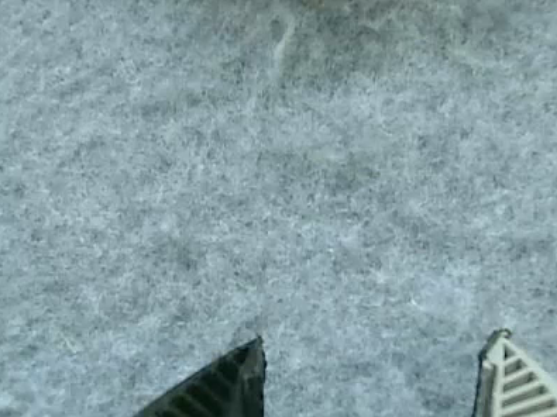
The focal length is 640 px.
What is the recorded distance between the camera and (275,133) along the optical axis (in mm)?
146

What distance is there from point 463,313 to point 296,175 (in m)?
0.047

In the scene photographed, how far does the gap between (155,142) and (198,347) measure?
0.049 meters

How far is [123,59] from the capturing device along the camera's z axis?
0.516 feet

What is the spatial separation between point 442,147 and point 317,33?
39 millimetres

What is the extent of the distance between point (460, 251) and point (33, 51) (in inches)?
4.45

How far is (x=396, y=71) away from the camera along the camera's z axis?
0.144m

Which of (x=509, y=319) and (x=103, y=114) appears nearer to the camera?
(x=509, y=319)

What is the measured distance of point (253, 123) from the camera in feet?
0.485

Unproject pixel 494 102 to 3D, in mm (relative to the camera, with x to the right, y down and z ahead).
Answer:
(47, -23, 138)

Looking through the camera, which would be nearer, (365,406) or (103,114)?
(365,406)

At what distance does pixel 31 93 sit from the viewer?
160 millimetres

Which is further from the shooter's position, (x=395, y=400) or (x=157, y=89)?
(x=157, y=89)

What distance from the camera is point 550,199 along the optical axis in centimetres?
13.2

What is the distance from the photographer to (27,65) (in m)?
0.162

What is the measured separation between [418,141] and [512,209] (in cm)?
2.5

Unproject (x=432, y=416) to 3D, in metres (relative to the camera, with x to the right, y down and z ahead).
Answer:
(0.032, 0.043, 0.128)

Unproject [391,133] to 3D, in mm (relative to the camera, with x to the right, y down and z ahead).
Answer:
(25, -17, 141)

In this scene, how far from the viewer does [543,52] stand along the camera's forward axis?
13.8 cm

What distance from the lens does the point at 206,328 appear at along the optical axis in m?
0.141
